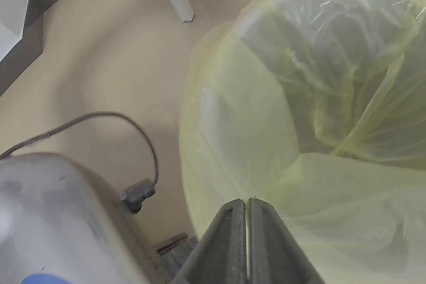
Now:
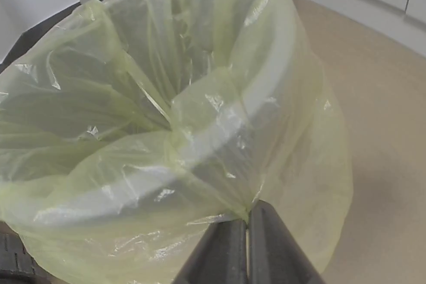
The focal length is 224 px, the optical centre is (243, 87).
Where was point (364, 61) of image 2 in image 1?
out of view
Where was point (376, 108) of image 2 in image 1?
out of view
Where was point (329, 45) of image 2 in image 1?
out of view
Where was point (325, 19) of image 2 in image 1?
out of view
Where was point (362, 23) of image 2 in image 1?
out of view
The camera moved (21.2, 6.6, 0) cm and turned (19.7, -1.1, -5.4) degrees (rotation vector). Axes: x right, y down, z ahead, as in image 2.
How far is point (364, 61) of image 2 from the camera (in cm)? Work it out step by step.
Match in image 1: out of view, so can't triangulate
Depth ≈ 43.7 cm
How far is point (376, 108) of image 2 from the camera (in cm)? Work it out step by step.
Match in image 1: out of view, so can't triangulate
Depth ≈ 35.0 cm
